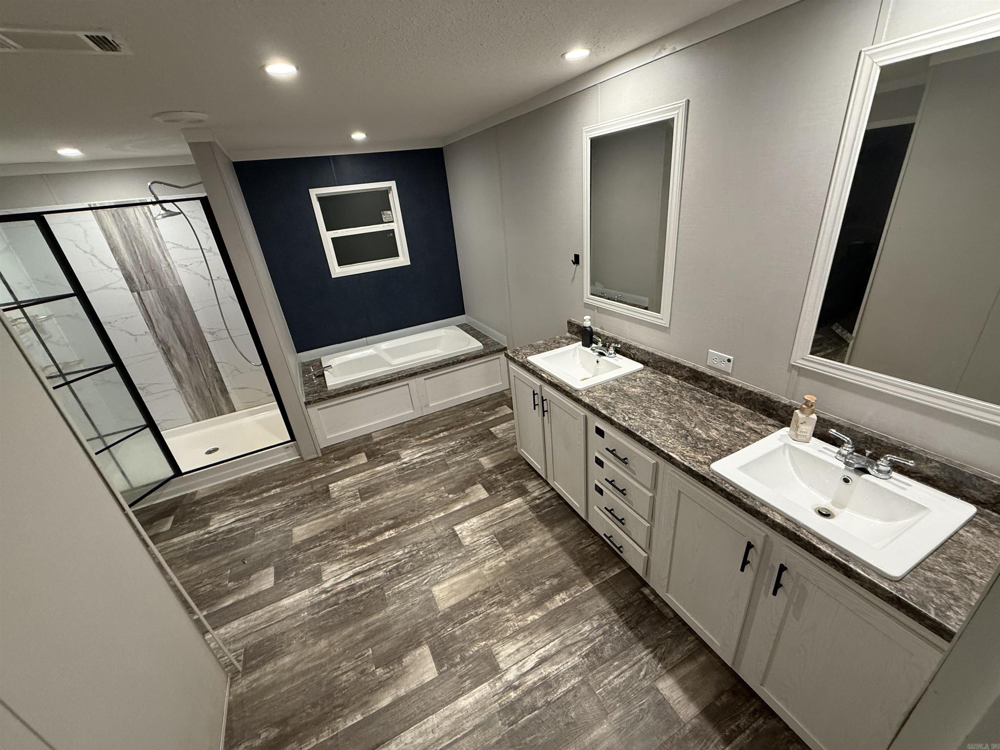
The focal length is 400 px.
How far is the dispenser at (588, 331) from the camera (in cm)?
257.9
